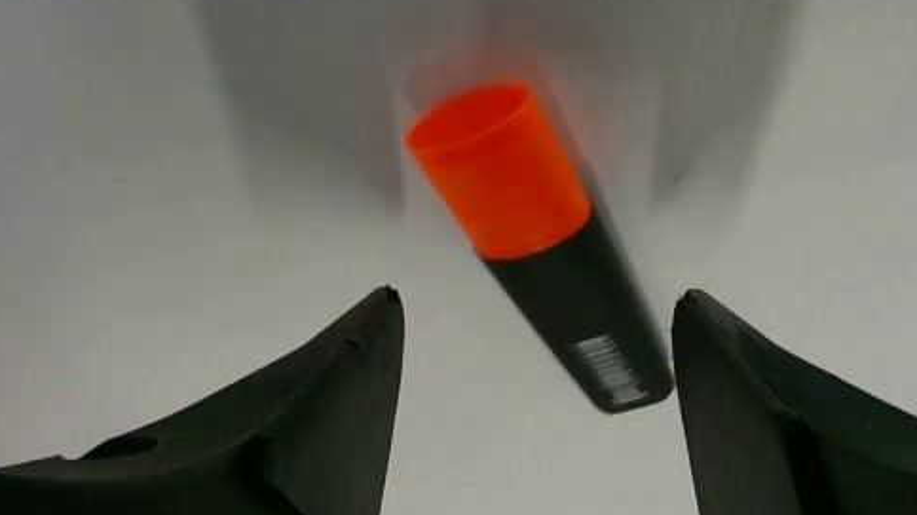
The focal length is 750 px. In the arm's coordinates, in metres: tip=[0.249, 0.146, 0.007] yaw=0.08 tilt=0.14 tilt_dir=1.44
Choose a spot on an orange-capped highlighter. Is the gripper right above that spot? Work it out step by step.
Orange-capped highlighter: pixel (488, 149)
Where the gripper would land: (536, 270)
Error right in the picture ≈ -0.008 m
Error up in the picture ≈ 0.031 m
Picture right, in the arm's axes = (cos(yaw), sin(yaw)) = (cos(0.08), sin(0.08)) = (0.997, 0.080)
Picture up, in the arm's axes = (-sin(yaw), cos(yaw)) = (-0.080, 0.997)
Move = error right * picture right + error up * picture up = -0.008 * (0.997, 0.080) + 0.031 * (-0.080, 0.997) = (-0.010, 0.030) m
Target = tip + move = (0.249, 0.146) + (-0.010, 0.030) = (0.239, 0.176) m
Length of the move = sqrt((-0.010)^2 + 0.030^2) = 0.032 m
Lined up (within 0.02 m)? 0.032 >= 0.02, so no
